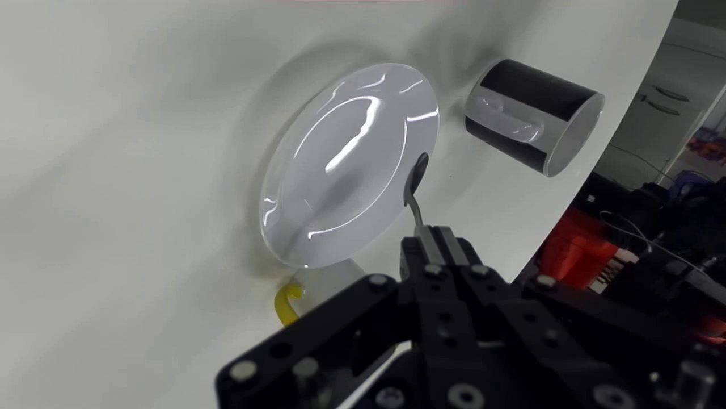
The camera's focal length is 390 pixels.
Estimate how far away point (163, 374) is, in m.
0.32
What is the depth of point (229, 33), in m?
0.21
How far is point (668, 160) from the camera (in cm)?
218.8
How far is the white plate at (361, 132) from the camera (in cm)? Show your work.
Physical size: about 18.6 cm
Edges: (294, 266), (399, 64)
Size in the image = sqrt((399 - 294)^2 + (266 - 64)^2) = 228 px
Depth = focal length * physical size / size in the image = 390 * 18.6 / 228 = 31.8 cm
